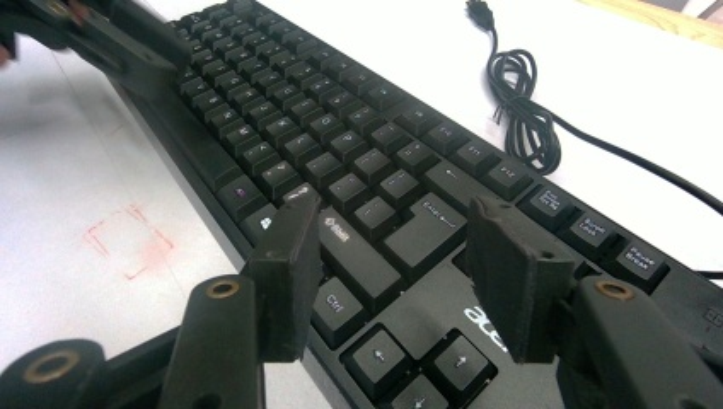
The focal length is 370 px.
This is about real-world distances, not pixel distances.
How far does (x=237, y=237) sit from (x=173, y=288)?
0.038 metres

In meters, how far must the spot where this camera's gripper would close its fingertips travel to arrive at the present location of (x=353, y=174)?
0.066

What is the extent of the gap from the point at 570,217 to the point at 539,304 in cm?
10.2

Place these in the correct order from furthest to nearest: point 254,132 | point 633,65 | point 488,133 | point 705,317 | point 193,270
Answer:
point 633,65 > point 488,133 > point 254,132 > point 193,270 > point 705,317

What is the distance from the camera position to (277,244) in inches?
3.08

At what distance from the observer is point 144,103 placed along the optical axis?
0.750 feet

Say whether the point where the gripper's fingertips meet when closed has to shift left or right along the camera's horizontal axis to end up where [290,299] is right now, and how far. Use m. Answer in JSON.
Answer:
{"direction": "left", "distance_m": 0.023}

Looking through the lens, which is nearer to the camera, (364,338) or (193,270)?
(364,338)

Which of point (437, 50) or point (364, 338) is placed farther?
point (437, 50)

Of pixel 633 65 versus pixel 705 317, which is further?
pixel 633 65

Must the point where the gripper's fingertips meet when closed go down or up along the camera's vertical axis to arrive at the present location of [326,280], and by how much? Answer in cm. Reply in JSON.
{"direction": "down", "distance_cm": 2.3}

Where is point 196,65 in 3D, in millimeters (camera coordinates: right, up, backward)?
(-110, 92, -247)

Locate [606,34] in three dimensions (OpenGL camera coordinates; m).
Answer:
(0.200, 0.138, -0.299)

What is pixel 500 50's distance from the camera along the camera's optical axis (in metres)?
0.286

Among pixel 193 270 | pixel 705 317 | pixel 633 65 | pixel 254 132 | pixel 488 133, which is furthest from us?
pixel 633 65

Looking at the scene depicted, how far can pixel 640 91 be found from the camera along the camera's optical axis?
0.250 metres

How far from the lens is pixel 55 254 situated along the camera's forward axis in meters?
0.177

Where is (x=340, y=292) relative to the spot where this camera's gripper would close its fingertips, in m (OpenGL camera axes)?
(-0.017, -0.026, -0.026)

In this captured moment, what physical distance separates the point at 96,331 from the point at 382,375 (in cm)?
12.1

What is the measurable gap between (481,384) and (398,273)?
0.152 ft

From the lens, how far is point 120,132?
0.765 ft

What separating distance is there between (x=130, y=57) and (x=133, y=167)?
6.5 centimetres

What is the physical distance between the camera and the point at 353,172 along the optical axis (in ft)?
0.588

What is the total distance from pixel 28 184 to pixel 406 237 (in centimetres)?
21.4

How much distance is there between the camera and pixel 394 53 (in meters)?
0.283

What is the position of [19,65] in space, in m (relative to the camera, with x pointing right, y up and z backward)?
(-0.264, 0.107, -0.286)

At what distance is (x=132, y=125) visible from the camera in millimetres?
237
